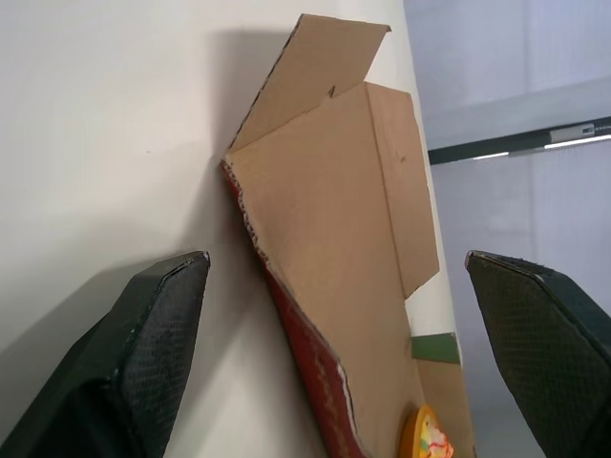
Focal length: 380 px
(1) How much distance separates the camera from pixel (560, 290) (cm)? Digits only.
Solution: 7.1
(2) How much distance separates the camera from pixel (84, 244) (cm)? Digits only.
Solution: 8.0
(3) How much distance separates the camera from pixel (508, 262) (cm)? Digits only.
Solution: 8.7
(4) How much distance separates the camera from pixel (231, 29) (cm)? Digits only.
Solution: 13.3
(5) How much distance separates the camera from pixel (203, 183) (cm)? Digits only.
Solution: 11.2
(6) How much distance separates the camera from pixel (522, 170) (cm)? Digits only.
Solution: 85.5
